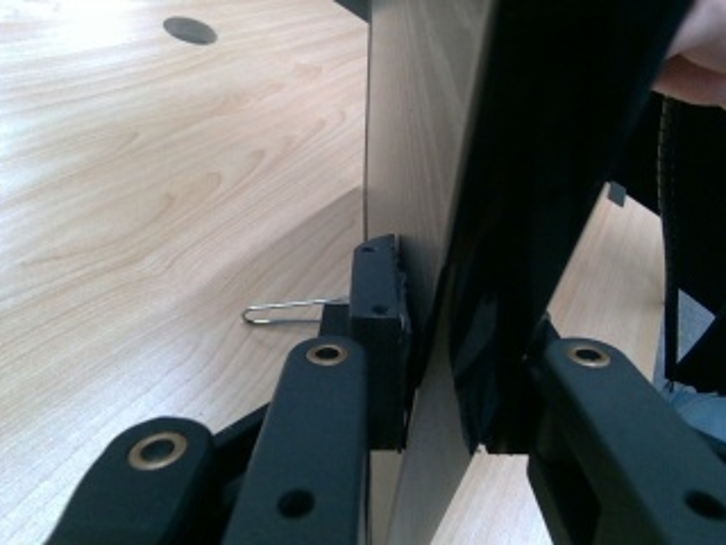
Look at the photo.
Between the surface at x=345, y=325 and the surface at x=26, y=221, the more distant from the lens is the surface at x=26, y=221.
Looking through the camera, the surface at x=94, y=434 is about 22 centimetres away.
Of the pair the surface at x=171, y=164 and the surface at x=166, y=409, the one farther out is the surface at x=171, y=164.
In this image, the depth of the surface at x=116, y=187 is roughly 32 centimetres.
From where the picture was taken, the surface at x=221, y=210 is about 33 centimetres away.
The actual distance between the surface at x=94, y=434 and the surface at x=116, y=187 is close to 16 centimetres.
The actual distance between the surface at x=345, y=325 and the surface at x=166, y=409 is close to 18 centimetres.
